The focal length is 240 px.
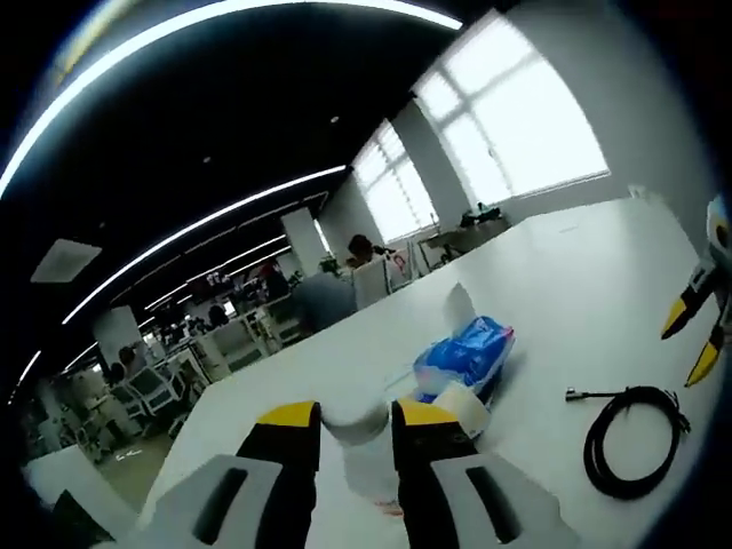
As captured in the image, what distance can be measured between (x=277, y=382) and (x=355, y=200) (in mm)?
4972

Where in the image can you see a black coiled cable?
(633, 440)

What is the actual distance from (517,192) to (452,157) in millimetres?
949

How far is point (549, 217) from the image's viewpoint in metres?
1.114

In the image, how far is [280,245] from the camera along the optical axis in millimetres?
5195

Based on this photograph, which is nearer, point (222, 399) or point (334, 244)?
point (222, 399)

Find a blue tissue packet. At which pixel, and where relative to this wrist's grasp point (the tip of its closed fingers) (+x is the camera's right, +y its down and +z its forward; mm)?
[468,353], offset (135, 28, 150)

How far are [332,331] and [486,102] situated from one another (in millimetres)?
2537

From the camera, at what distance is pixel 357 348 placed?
26.23 inches

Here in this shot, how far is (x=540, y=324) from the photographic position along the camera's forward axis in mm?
354

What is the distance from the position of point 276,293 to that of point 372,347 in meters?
2.296

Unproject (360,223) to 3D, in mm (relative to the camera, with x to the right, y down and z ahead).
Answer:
(-28, -1482, 5237)

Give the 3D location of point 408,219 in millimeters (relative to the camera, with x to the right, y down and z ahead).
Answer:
(775, -1185, 3849)

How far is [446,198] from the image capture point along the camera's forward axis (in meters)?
2.856

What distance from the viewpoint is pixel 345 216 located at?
5.399m

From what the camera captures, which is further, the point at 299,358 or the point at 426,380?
the point at 299,358

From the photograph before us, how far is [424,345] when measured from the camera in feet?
1.662

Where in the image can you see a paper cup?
(463, 405)

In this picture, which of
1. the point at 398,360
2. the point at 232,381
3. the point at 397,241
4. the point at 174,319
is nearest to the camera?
the point at 398,360

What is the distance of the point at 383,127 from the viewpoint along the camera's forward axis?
3.217 metres
